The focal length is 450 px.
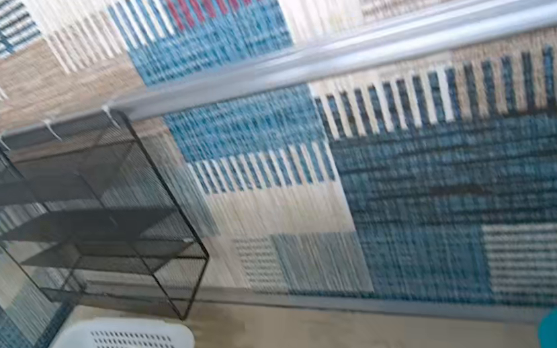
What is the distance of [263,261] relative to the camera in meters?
0.783

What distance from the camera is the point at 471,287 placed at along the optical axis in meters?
0.704

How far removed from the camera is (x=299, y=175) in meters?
0.666

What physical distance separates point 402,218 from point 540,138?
169 millimetres

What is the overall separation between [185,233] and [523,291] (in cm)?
44.8

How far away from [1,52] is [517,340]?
30.96 inches

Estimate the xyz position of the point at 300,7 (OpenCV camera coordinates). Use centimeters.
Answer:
(1.7, -16.7, 51.7)

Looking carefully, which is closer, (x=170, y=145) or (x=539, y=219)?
(x=539, y=219)

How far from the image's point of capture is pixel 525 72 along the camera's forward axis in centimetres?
52.7

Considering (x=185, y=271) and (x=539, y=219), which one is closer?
(x=539, y=219)

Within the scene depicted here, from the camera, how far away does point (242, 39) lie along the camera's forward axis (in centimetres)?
55.2

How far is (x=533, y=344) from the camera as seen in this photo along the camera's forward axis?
2.067 ft

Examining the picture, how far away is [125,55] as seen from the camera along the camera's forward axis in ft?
1.946

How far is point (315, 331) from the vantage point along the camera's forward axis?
0.714m

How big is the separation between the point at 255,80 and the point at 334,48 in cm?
9.1

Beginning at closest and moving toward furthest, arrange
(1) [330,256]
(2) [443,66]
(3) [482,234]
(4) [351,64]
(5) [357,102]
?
(4) [351,64] → (2) [443,66] → (5) [357,102] → (3) [482,234] → (1) [330,256]

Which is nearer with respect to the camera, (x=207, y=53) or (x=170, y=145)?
(x=207, y=53)

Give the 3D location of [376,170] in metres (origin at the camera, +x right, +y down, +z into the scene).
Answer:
(0.112, -0.003, 0.633)

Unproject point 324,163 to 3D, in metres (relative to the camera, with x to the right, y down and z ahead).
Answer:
(0.053, -0.012, 0.645)

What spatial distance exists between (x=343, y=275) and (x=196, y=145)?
292 mm

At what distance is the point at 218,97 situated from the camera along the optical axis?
0.548 m

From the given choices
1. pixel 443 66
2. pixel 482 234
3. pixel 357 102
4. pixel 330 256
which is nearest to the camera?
pixel 443 66

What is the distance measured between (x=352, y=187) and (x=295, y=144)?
93 millimetres
